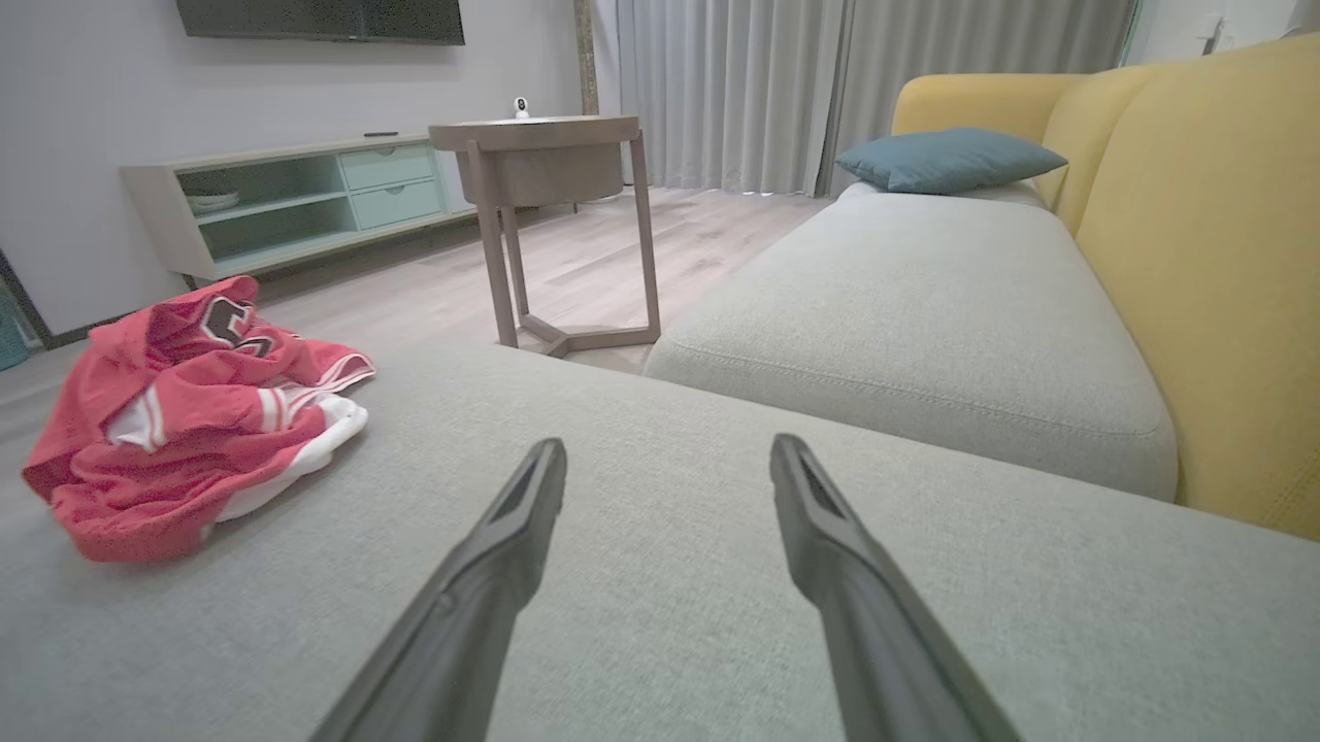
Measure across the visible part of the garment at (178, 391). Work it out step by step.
Real span ≈ 14.9 cm
Endpoints: (130, 315), (254, 509)
Span in pixels = √((254 - 130)² + (509 - 315)²) = 230 px
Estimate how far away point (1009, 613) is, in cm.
22.8
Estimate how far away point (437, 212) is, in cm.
233.8
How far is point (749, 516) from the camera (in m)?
0.29
